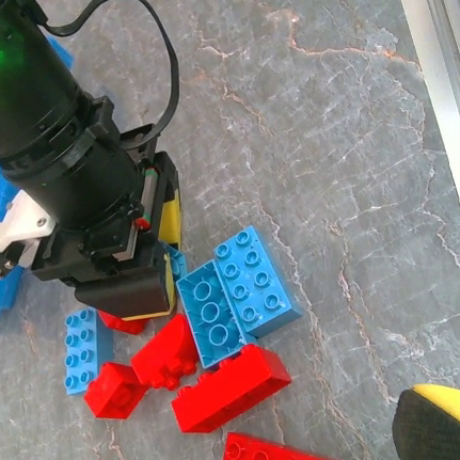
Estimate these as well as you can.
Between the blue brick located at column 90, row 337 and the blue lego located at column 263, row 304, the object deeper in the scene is the blue brick.
